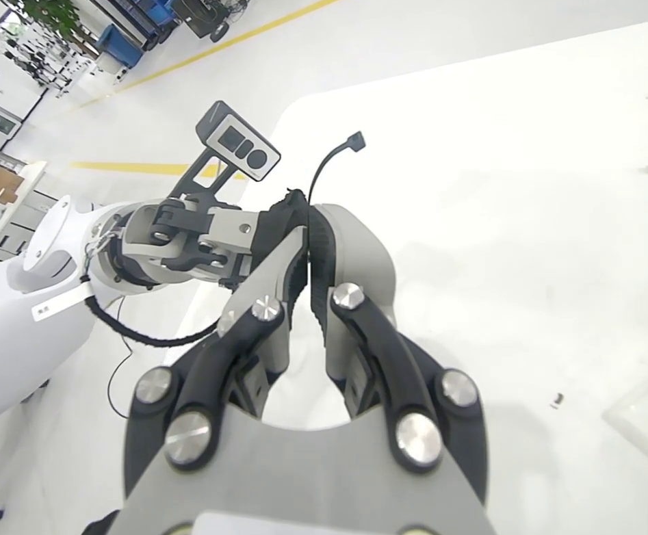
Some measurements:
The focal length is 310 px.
i need the depth for the point at 633,16 -> 978 mm
i need the depth for the point at 189,245 -> 168 mm
i need the depth for the point at 21,343 -> 238 mm
i need the depth for the point at 127,409 -> 1665 mm
i need the depth for the point at 19,148 -> 4790 mm
i need the depth for the point at 14,63 -> 4241 mm
Quick one: depth of the point at 590,258? -> 272 mm
